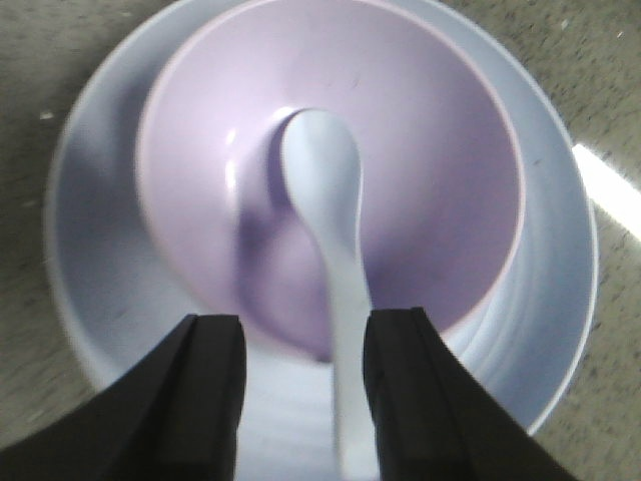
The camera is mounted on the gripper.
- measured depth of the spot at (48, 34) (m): 0.222
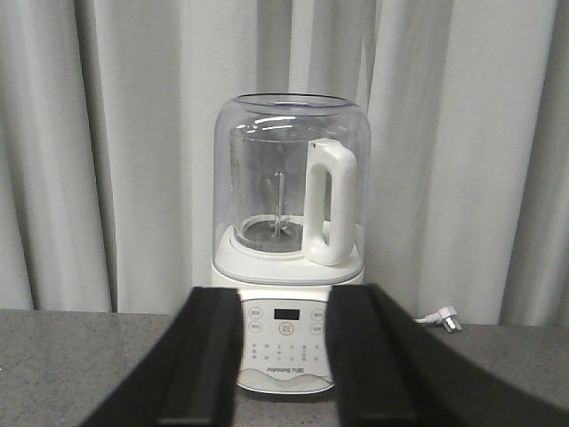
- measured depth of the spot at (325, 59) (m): 0.628
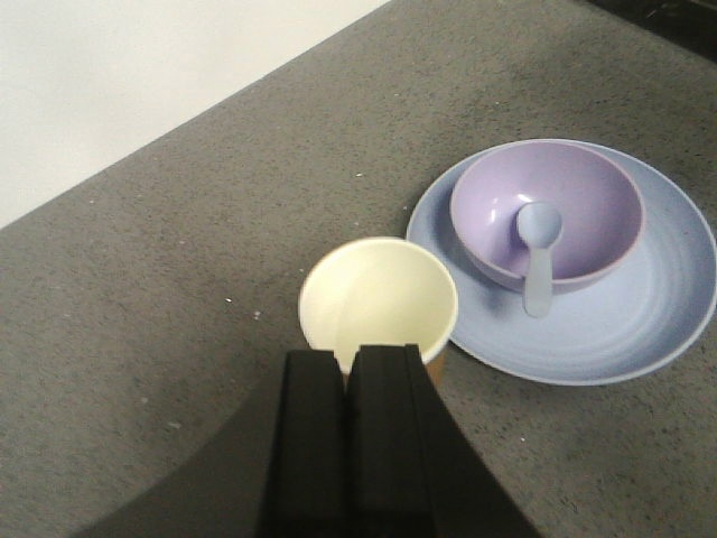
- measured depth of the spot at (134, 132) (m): 0.611
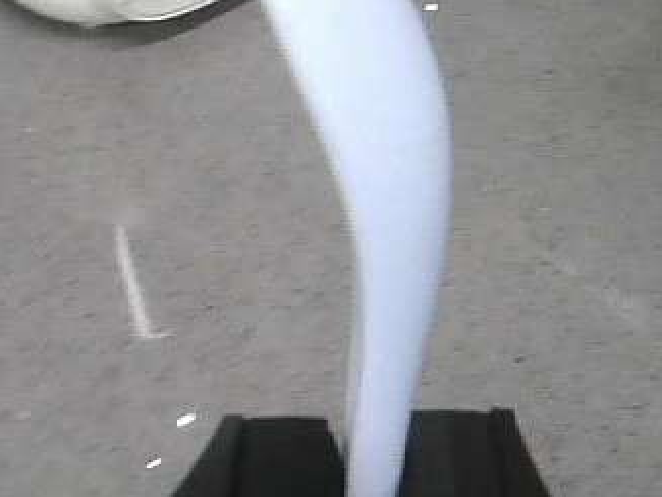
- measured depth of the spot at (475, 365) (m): 0.496
